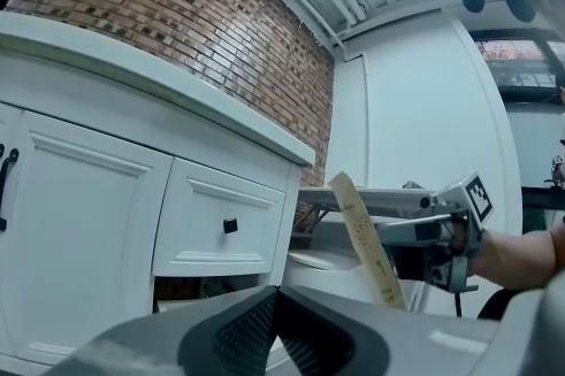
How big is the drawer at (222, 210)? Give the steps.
Real span ~ 22.0 cm
Endpoints: (208, 275), (230, 175)
Span in pixels = sqrt((230 - 208)**2 + (275 - 175)**2) = 102 px
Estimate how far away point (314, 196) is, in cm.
76.2
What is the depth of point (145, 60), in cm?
20.8
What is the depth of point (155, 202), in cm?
27.4
